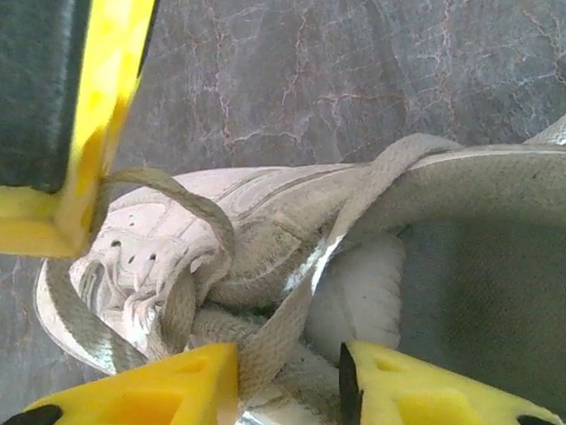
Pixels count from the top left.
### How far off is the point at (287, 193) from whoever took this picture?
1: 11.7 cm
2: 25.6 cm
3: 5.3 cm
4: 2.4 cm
1

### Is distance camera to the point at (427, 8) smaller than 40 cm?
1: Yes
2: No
1

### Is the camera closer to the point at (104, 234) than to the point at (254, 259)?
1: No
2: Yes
1

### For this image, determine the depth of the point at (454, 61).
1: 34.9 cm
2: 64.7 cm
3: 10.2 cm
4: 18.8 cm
4

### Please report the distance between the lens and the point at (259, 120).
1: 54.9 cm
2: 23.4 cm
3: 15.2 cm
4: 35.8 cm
2

